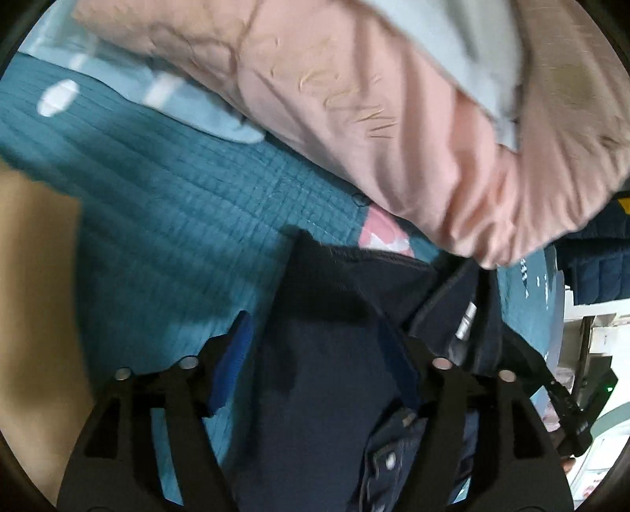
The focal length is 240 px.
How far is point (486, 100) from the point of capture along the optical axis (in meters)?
0.084

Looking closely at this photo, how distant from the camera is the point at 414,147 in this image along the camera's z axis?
10.5 cm

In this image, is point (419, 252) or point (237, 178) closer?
point (237, 178)

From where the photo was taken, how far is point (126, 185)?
0.361 ft

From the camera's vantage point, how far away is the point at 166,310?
0.392 ft

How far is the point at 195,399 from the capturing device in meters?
0.057

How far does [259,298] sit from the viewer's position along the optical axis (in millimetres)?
148

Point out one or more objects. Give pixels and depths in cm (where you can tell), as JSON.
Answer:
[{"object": "dark denim garment", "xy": [335, 374], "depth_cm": 15.0}, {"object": "teal bedspread", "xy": [165, 221], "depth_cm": 12.3}, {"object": "pink quilt", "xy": [394, 118]}, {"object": "folded tan garment", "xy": [35, 294]}]

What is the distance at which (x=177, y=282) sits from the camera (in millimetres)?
124

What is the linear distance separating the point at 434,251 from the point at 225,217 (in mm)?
200

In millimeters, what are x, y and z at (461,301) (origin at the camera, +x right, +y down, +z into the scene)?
(152, 49, 216)

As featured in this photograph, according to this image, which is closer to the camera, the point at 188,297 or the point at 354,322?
the point at 188,297

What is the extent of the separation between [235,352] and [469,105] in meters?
0.164

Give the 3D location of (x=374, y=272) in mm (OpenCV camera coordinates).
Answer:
(46, 14, 185)

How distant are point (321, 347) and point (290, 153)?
0.136 metres

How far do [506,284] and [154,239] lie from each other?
53.2 cm

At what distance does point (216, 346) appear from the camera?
0.270 ft

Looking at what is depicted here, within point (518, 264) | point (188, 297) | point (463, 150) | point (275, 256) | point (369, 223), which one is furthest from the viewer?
point (518, 264)
